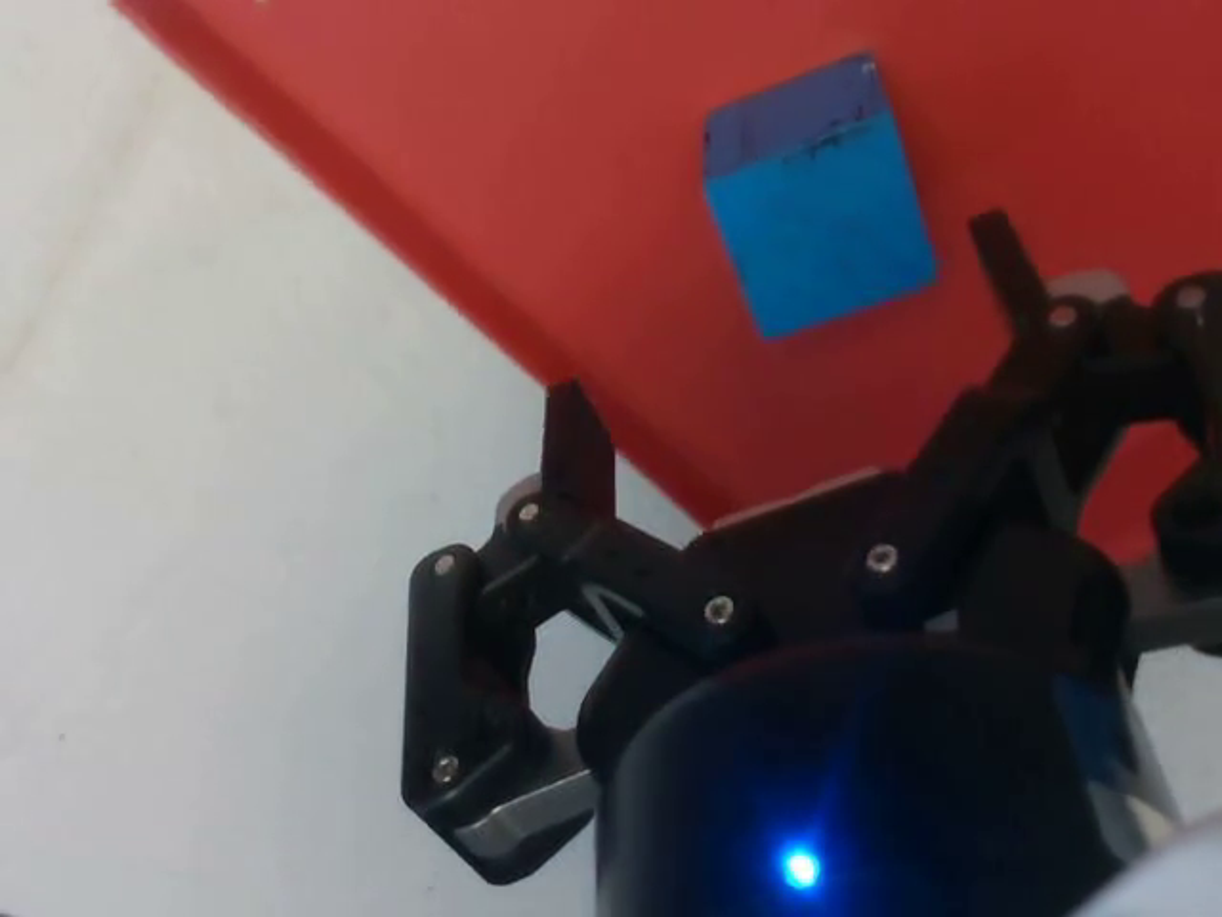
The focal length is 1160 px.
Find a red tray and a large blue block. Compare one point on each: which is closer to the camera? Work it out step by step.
Red tray: at (478, 172), depth ≈ 35.3 cm
Large blue block: at (820, 197), depth ≈ 29.7 cm
Comparison: 29.7 < 35.3
Closer: large blue block
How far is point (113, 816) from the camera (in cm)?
56.4
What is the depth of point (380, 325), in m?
0.389
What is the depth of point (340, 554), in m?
0.452
